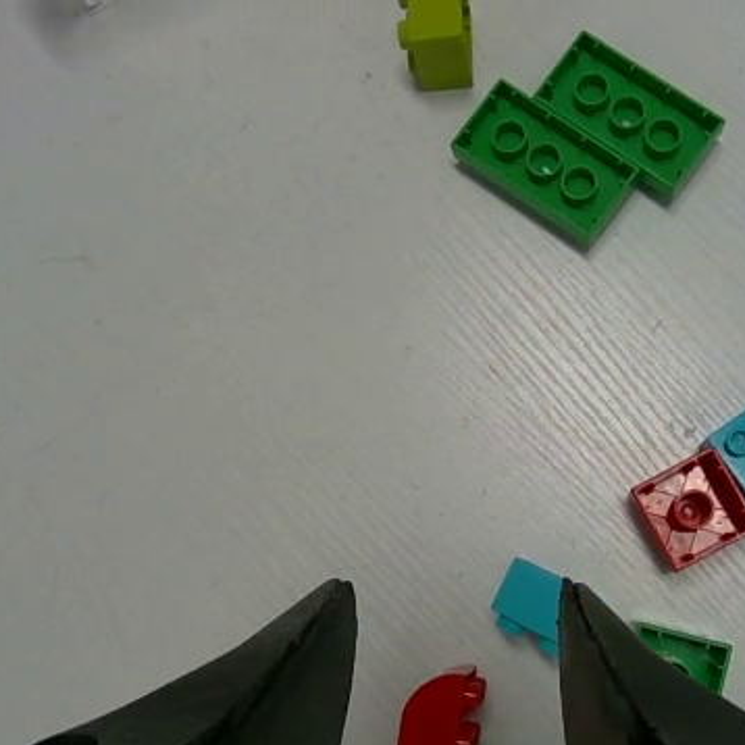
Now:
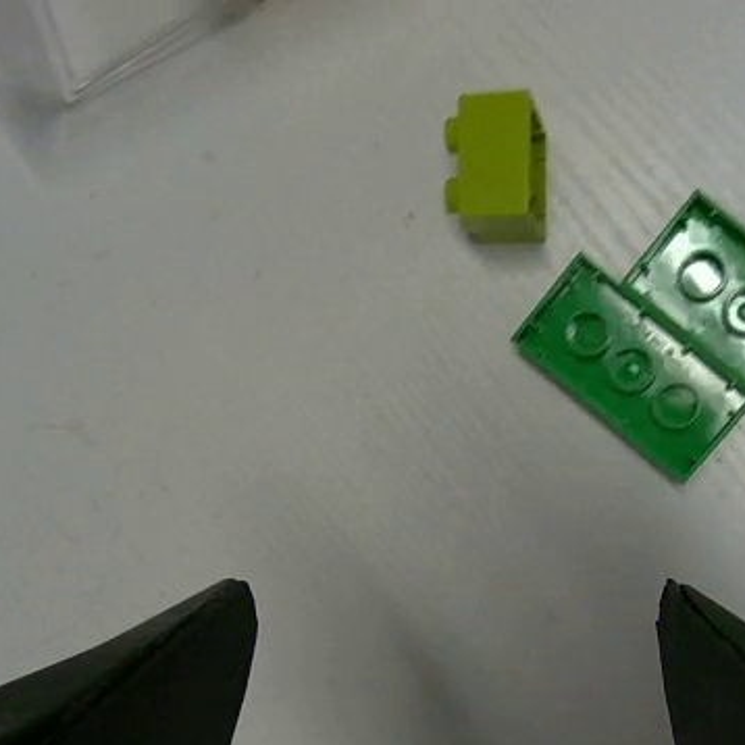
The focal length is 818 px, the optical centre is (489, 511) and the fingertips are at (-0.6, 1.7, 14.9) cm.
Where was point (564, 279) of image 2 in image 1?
[490, 97]
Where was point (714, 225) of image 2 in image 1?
[597, 55]
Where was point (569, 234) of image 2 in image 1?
[491, 77]
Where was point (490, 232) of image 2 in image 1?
[431, 76]
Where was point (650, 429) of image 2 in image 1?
[561, 205]
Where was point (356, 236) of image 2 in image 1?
[326, 93]
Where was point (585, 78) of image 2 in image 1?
out of view
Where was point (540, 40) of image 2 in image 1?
out of view
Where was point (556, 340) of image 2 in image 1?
[485, 143]
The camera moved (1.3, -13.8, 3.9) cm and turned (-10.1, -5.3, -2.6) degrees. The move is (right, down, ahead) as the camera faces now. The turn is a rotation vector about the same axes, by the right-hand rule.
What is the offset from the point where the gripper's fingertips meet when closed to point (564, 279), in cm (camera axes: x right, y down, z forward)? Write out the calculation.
In image 1: (490, 97)
Lens distortion: small
Without the rotation = (490, 97) rotated by (10.1, 5.3, 2.6) degrees = (595, -105)
Shift in y = -105 - 279 = -384 px
Pixels from centre = -105 - 511 = -616 px
Depth = (focal length × move down - pixels from centre × move ahead) / shift = (818 × (-13.8) - (-616) × 3.9) / (-384) = (-11288.4 - (-2402.4)) / (-384) = -8886 / (-384) = 23.1 cm
Right of the camera = (x - centre x) × depth / focal length = (564 - 489) × 23.1 / 818 = 2.1 cm
Down from the camera = (y - centre y) × depth / focal length = (279 - 511) × 23.1 / 818 = -6.6 cm
From the fingertips = (right, down, depth) - fingertips = (2.1, -6.6, 23.1) - (-0.6, 1.7, 14.9) = (2.7, -8.3, 8.2) cm
Would the fingertips close on that exact spot? no
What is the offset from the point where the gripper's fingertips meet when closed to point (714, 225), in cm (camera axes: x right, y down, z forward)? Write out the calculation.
In image 1: (597, 55)
Lens distortion: small
Without the rotation = (597, 55) rotated by (10.1, 5.3, 2.6) degrees = (722, -161)
Shift in y = -161 - 225 = -386 px
Pixels from centre = -161 - 511 = -672 px
Depth = (focal length × move down - pixels from centre × move ahead) / shift = (818 × (-13.8) - (-672) × 3.9) / (-386) = (-11288.4 - (-2620.8)) / (-386) = -8667.6 / (-386) = 22.5 cm
Right of the camera = (x - centre x) × depth / focal length = (714 - 489) × 22.5 / 818 = 6.2 cm
Down from the camera = (y - centre y) × depth / focal length = (225 - 511) × 22.5 / 818 = -7.9 cm
From the fingertips = (right, down, depth) - fingertips = (6.2, -7.9, 22.5) - (-0.6, 1.7, 14.9) = (6.8, -9.6, 7.6) cm
Would the fingertips close on that exact spot? no
